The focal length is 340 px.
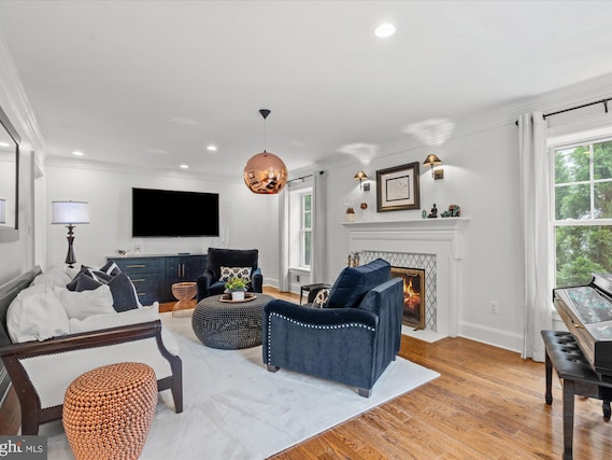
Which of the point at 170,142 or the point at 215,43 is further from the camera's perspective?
the point at 170,142

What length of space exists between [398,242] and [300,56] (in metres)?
2.83

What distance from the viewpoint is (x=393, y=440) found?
6.51 feet

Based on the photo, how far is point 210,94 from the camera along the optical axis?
3.17m

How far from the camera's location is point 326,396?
2469mm

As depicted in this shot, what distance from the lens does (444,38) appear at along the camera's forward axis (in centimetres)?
224

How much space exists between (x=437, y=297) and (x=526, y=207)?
57.0 inches

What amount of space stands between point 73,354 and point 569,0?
11.1ft

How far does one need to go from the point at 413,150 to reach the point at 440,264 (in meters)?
1.55

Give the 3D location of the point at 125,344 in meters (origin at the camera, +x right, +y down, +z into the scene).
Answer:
(-1.07, 0.68, 2.08)

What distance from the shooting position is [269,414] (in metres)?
2.24

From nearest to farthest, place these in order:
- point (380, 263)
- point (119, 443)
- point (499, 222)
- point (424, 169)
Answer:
1. point (119, 443)
2. point (380, 263)
3. point (499, 222)
4. point (424, 169)

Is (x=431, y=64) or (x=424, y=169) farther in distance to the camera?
(x=424, y=169)

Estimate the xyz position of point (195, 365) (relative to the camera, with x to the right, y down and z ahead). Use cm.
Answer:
(-98, 120, 307)

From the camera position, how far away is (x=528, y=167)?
3.21m

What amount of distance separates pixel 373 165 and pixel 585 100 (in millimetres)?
2609

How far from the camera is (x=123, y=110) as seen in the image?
3588 millimetres

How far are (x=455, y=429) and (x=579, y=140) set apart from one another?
9.30 feet

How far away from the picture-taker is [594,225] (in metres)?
3.04

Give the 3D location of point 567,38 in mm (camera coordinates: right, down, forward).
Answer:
(1745, -1277, 2225)

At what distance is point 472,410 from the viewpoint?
2.28 meters

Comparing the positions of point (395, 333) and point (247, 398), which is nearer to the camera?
point (247, 398)

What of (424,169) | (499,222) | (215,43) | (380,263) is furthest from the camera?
(424,169)
